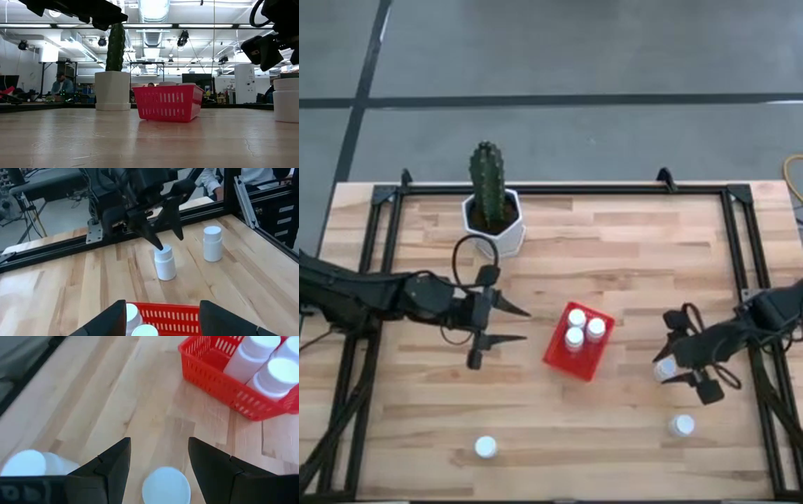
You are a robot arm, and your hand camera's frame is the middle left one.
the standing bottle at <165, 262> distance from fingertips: 37.5 cm
